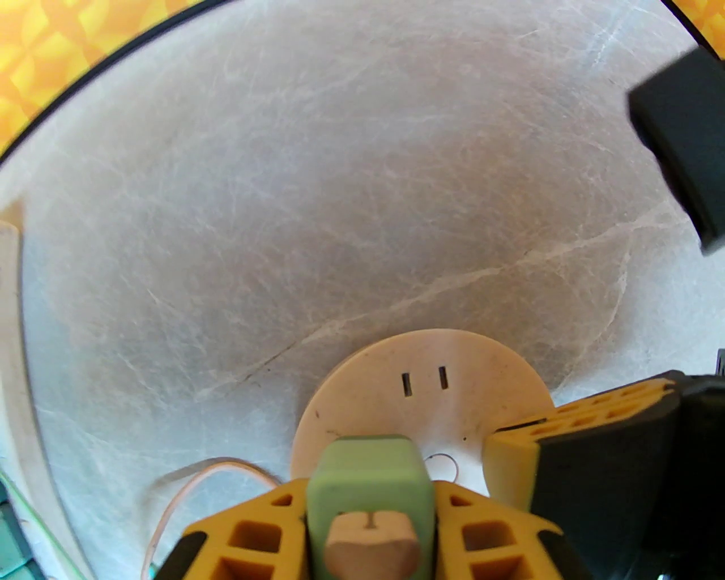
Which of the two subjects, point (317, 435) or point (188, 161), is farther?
point (188, 161)

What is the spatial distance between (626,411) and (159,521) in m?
0.204

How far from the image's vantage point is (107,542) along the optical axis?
0.146 meters

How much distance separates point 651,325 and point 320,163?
7.27 inches

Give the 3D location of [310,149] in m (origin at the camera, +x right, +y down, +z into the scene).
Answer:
(-0.024, -0.071, 0.165)

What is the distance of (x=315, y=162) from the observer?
16.4 cm

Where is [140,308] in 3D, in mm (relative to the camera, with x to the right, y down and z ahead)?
(-106, 3, 159)

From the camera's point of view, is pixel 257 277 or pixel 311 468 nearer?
pixel 311 468

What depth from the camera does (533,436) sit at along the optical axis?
0.291 ft

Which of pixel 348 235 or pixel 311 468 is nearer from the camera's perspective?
pixel 311 468

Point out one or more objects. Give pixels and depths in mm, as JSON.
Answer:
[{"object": "green block-shaped plug", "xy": [367, 481], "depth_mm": 67}]

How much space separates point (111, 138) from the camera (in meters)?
0.171

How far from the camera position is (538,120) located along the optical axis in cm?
16.4

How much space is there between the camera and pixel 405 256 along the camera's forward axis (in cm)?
15.8

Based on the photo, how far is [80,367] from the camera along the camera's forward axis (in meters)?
0.157

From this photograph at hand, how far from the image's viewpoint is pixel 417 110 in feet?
0.543

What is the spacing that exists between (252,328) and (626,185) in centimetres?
20.5

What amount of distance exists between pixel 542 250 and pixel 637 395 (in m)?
0.089
